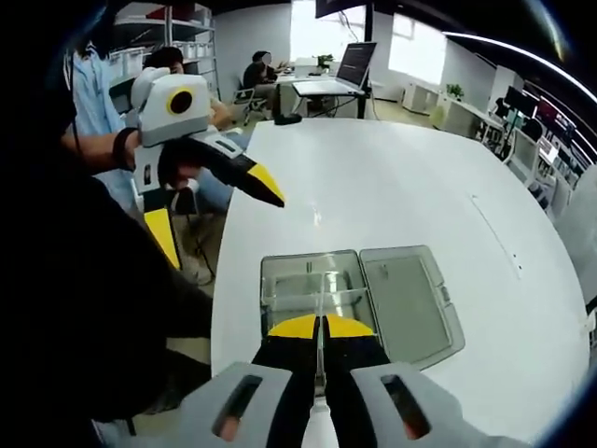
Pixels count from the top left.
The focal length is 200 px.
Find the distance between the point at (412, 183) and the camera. 16.5 inches
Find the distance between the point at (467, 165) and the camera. 20.9 inches
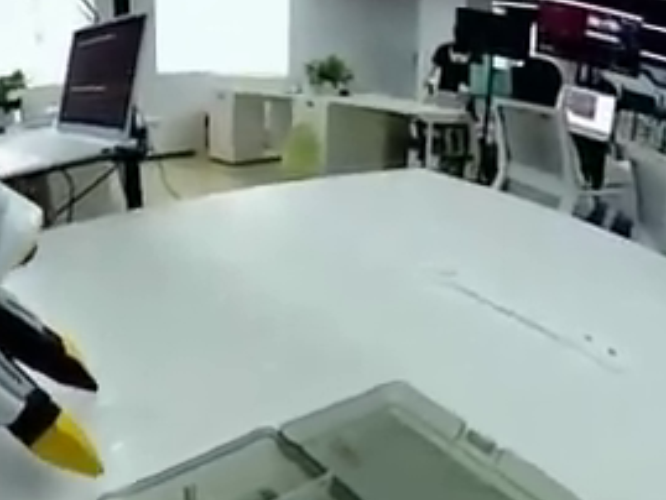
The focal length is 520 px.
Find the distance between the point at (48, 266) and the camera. 24.3 inches
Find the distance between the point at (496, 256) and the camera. 30.8 inches
